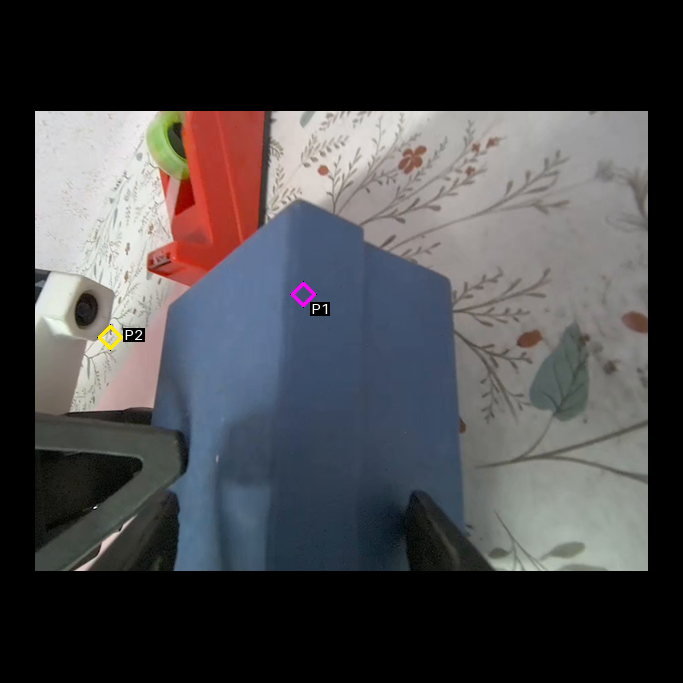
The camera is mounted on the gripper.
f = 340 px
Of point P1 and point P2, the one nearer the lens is point P1.
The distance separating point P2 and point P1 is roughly 18.5 in.
